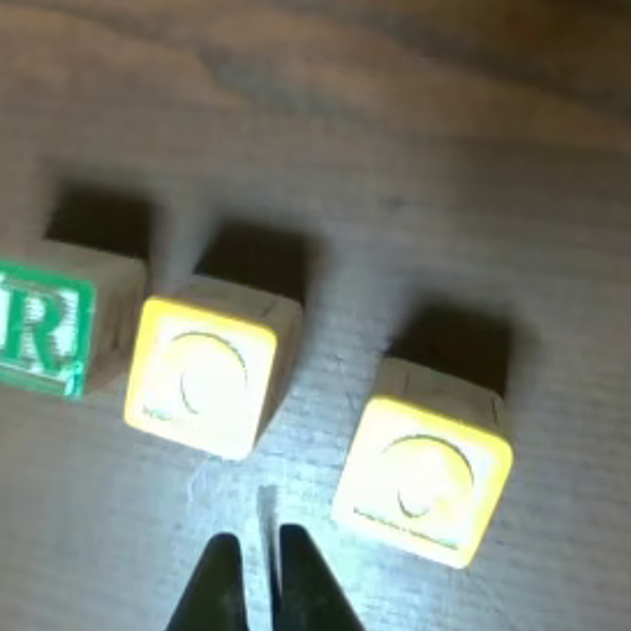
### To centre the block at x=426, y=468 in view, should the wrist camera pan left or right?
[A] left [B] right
[B] right

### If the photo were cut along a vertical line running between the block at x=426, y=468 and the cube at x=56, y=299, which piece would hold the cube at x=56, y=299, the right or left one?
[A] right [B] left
[B] left

